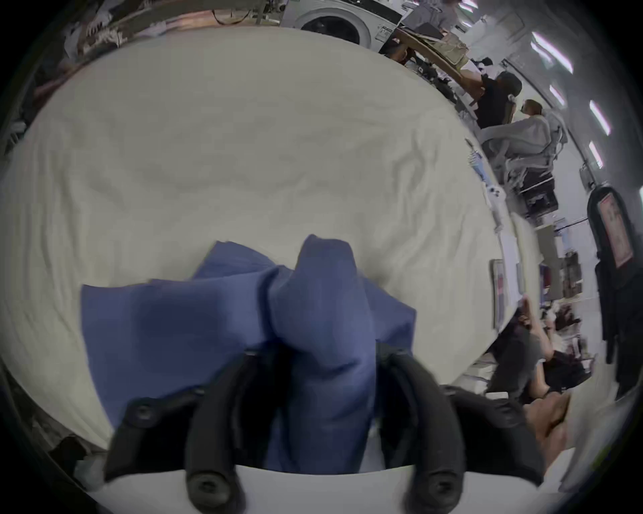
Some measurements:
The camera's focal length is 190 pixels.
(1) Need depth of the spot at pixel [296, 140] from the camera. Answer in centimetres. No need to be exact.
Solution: 18 cm.
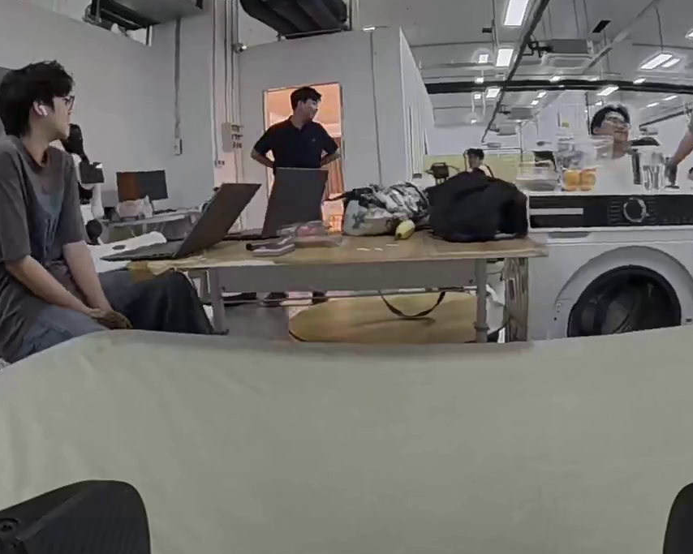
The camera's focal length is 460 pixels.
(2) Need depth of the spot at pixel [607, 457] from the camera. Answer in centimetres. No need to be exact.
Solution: 43 cm.
